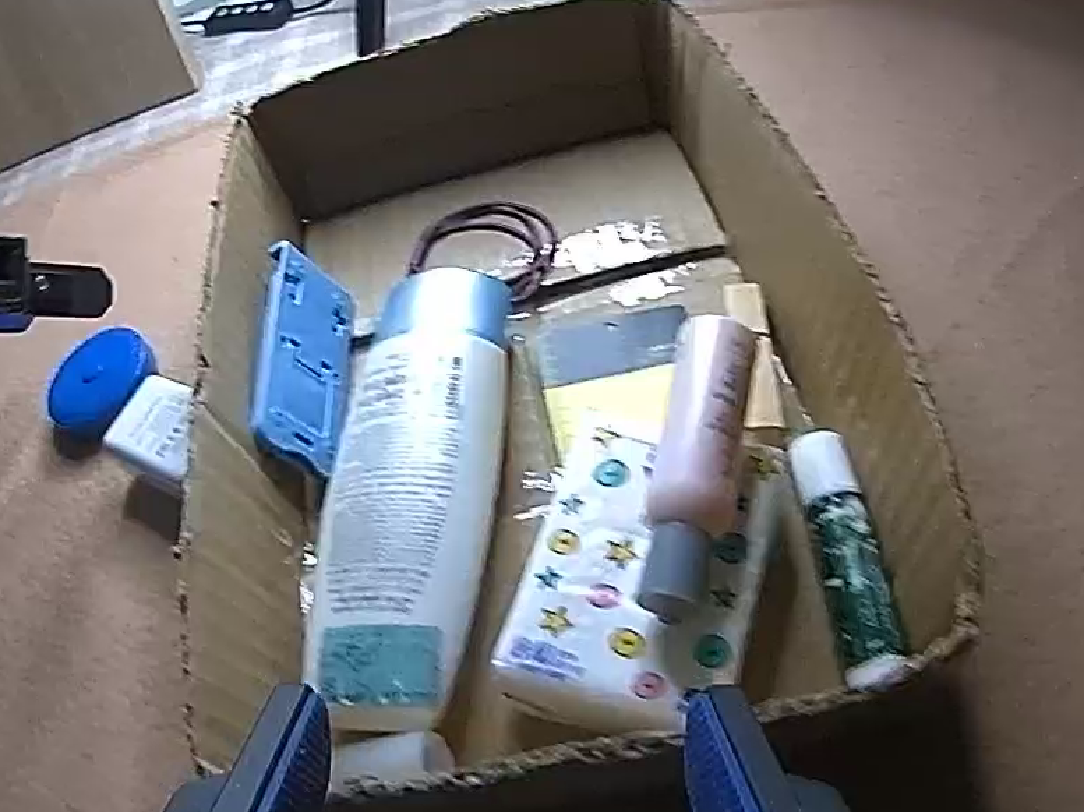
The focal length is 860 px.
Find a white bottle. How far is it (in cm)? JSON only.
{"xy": [426, 424], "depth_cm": 23.2}
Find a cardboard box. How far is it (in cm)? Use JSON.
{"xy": [604, 109], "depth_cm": 31.7}
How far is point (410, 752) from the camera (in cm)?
19.4
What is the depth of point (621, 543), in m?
0.20
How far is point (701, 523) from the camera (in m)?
0.18
